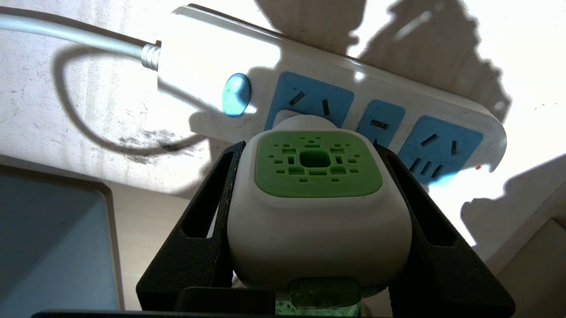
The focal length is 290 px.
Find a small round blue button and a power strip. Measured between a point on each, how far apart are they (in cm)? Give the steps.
Small round blue button: at (235, 88), depth ≈ 13.3 cm
Power strip: at (389, 106), depth ≈ 12.7 cm
Offset across the image ≈ 7.0 cm
Depth offset = 13.3 − 12.7 = 0.6 cm
Distance = √(offset across the image² + depth offset²) = √(7.0² + 0.6²) = 7.0 cm
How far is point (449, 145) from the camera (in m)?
0.139
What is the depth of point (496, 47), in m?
0.138
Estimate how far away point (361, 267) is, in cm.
7.3
